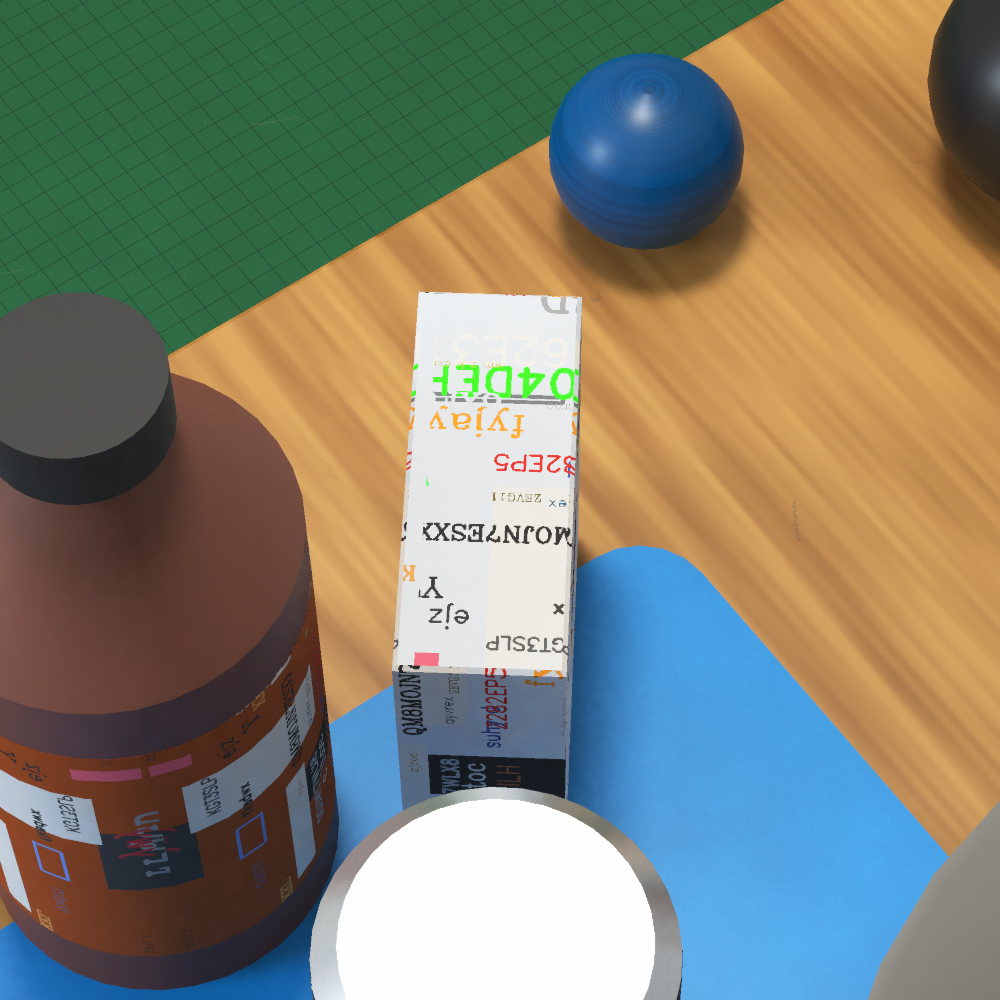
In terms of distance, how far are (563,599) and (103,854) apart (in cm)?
8.9

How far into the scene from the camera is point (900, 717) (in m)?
0.658

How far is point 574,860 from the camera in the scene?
0.494 meters

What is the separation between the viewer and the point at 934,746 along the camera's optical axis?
0.655 metres

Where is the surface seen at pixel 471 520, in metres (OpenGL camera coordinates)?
(-0.005, -0.003, -0.585)

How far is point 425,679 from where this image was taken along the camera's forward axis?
0.573 metres

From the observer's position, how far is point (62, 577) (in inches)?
20.84

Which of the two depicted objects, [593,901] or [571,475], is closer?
[593,901]

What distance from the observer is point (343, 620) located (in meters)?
0.670

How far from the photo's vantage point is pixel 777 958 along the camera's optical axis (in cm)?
63.1

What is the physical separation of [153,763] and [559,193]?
0.633ft

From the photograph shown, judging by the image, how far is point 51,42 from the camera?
182.2cm

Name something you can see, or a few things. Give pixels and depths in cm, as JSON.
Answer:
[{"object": "ball", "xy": [646, 151], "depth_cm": 68.5}, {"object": "box", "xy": [489, 546], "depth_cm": 58.2}]

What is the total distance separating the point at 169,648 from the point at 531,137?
1.267m

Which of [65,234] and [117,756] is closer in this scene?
[117,756]

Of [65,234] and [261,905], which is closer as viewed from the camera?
[261,905]

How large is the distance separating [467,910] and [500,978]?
1.1 centimetres

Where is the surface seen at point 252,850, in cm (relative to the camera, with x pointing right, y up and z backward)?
(-4.3, -6.1, -59.7)
